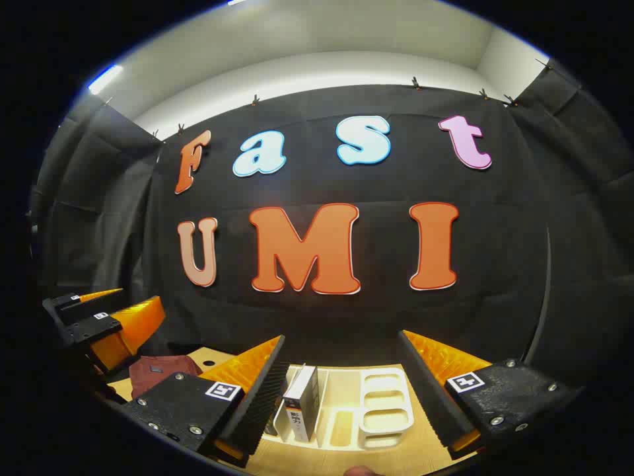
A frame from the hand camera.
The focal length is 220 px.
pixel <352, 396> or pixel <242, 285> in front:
Pixel <352, 396>.
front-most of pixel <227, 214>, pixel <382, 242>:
Pixel <382, 242>.
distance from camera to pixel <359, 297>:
24 inches.
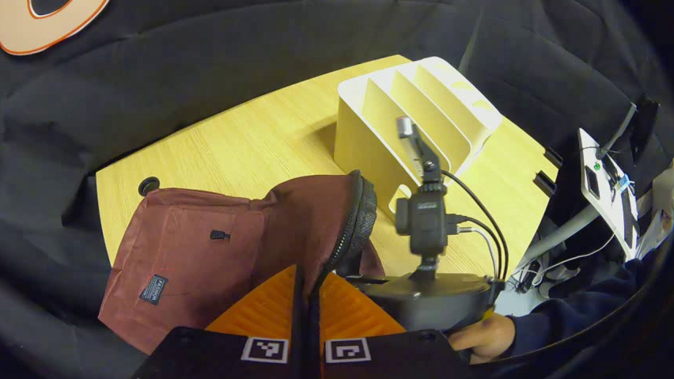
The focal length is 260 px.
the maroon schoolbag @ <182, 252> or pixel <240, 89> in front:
The maroon schoolbag @ <182, 252>.
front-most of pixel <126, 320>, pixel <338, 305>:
Pixel <338, 305>.
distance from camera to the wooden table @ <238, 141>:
22 inches.
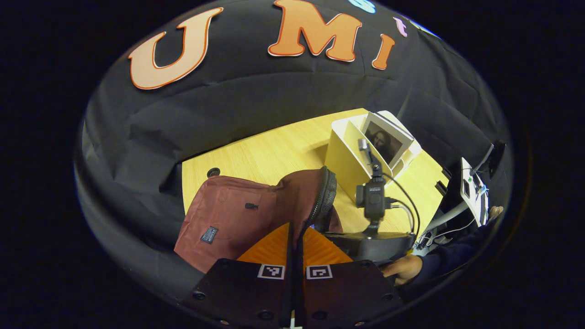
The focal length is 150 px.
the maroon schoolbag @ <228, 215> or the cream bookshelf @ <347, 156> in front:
The maroon schoolbag.
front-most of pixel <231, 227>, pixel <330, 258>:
Pixel <330, 258>.
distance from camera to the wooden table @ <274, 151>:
23 inches.
